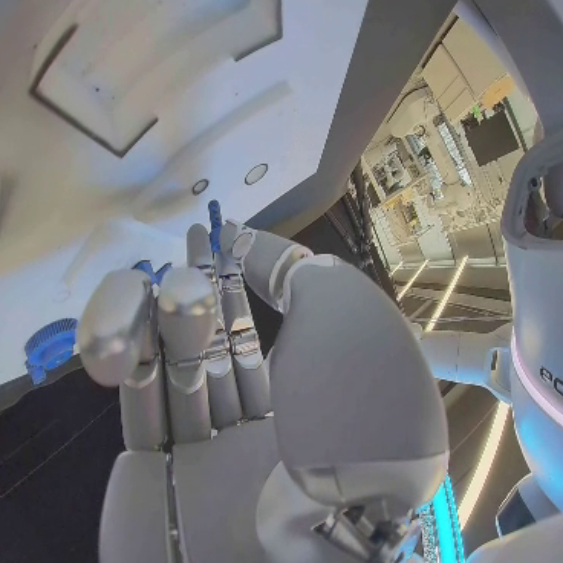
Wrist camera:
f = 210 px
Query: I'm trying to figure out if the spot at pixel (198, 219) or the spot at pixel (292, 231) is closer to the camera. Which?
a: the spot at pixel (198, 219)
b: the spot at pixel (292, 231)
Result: a
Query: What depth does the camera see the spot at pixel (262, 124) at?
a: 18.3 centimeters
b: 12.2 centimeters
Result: b
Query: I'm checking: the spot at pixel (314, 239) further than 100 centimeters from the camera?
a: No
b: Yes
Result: a
